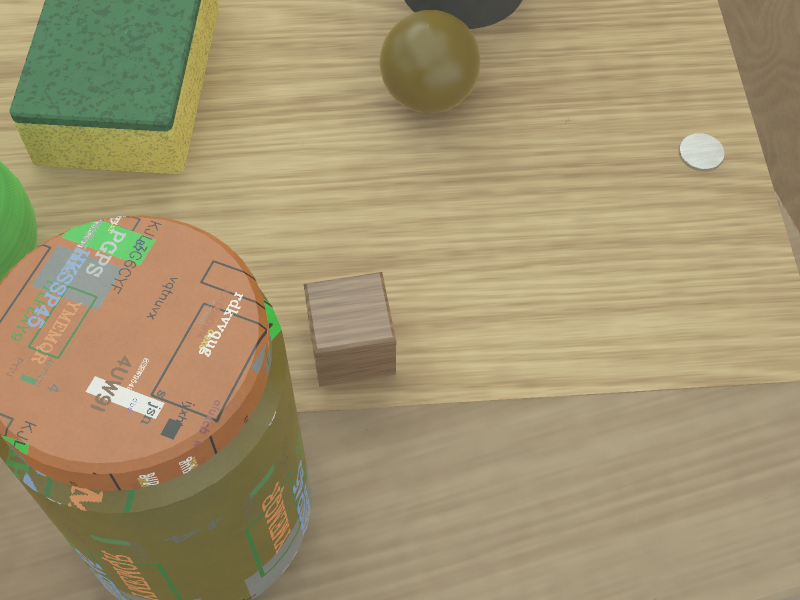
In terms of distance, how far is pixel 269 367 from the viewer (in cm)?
28.7

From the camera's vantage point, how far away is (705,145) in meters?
0.470

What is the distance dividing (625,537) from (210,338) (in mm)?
182

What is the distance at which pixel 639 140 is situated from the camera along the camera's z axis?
0.474 metres

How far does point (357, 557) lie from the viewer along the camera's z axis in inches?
15.02

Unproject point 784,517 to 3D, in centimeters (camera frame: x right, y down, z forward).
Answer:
(13.6, 7.7, 39.0)

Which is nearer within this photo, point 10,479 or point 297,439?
point 297,439

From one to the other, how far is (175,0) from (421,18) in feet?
0.345

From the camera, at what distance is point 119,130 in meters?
0.440

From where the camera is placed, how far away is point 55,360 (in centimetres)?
27.4

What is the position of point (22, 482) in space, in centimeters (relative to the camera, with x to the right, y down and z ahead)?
(-9.6, 4.7, 28.2)

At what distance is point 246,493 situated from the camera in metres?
0.298

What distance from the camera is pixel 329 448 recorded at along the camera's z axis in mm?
402

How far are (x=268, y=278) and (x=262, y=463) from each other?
0.152 m

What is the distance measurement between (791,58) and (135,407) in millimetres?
657

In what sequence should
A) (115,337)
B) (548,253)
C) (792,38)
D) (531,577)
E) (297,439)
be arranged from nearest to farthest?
(115,337) < (297,439) < (531,577) < (548,253) < (792,38)

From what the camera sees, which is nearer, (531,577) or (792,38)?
(531,577)
